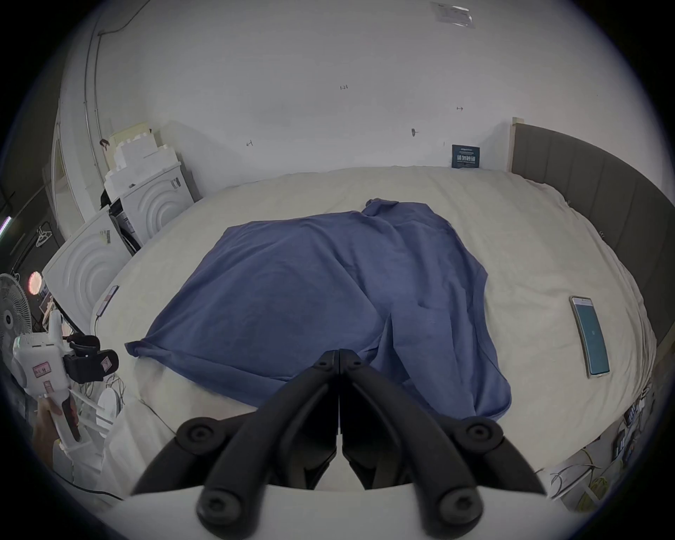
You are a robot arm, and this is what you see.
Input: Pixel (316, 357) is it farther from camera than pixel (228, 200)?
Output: nope
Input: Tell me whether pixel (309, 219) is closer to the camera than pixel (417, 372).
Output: nope
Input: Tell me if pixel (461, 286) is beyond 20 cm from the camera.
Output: yep
